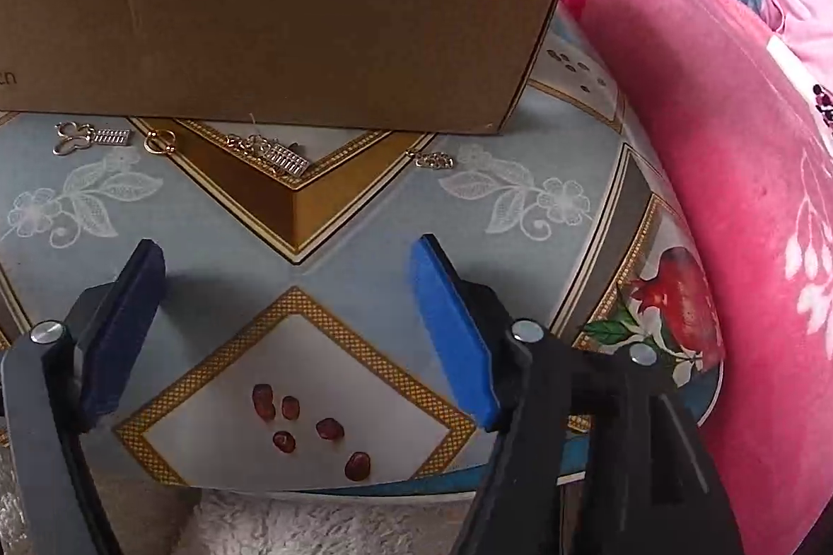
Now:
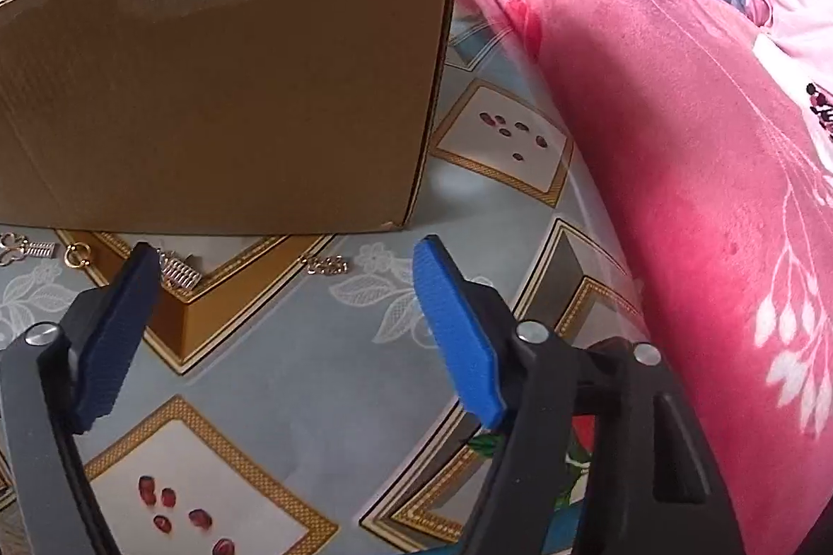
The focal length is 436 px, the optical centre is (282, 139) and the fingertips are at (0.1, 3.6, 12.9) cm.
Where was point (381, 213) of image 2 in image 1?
[484, 115]
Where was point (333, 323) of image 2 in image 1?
[446, 214]
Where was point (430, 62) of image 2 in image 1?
out of view
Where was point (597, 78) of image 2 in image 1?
[638, 41]
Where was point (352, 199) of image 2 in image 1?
[460, 99]
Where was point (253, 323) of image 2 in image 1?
[368, 212]
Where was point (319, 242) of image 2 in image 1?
[423, 139]
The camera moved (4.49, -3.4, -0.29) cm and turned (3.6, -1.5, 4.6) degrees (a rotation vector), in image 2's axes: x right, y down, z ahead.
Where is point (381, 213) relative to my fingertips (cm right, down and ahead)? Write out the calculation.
In image 1: (484, 115)
Lens distortion: too large to triangulate
Depth ≈ 15.7 cm
Right of the camera = (x - centre x) · depth / focal length = (381 - 282) · 15.7 / 436 = 3.6 cm
Down from the camera = (y - centre y) · depth / focal length = (213 - 139) · 15.7 / 436 = 2.7 cm
Offset = (right, down, depth) - fingertips = (3.6, 2.7, 15.7) - (0.1, 3.6, 12.9) = (3.5, -0.9, 2.8) cm
Is that point where the fingertips would close? no
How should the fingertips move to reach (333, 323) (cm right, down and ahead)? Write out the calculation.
In image 1: (446, 214)
Lens distortion: small
Corrected for the turn = (446, 214) rotated by (-3.6, 1.5, -4.6) degrees = (468, 229)
Parallax in x = 468 - 333 = 135 px
Pixels from centre = 468 - 282 = 186 px
Depth = (focal length · move right - pixels from centre · move ahead) / parallax = (436 · 4.49 - 186 · (-0.29)) / 135 = (1957.64 - (-53.94)) / 135 = 2011.58 / 135 = 14.9 cm
Right of the camera ≈ 1.8 cm
Down from the camera ≈ 6.8 cm
Offset = (right, down, depth) - fingertips = (1.8, 6.8, 14.9) - (0.1, 3.6, 12.9) = (1.7, 3.2, 2.0) cm
Is that point where the fingertips would close? no
